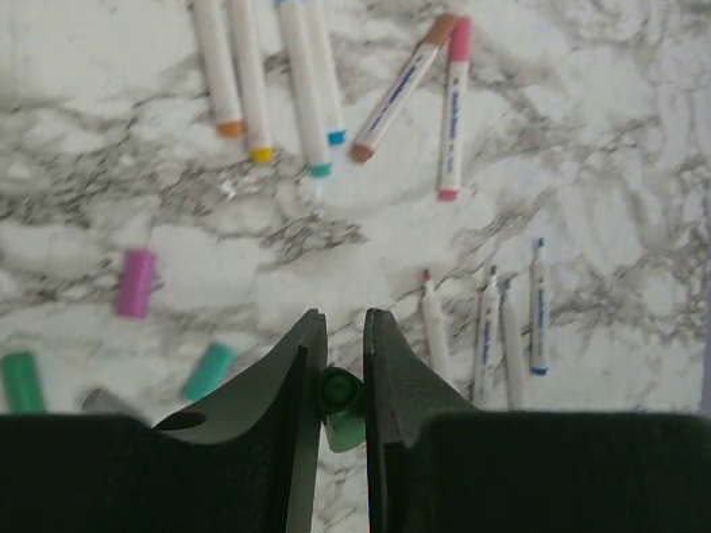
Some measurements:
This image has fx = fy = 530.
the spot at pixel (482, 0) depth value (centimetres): 37
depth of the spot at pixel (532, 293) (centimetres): 42
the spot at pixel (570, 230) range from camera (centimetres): 45
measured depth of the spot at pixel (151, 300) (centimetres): 25
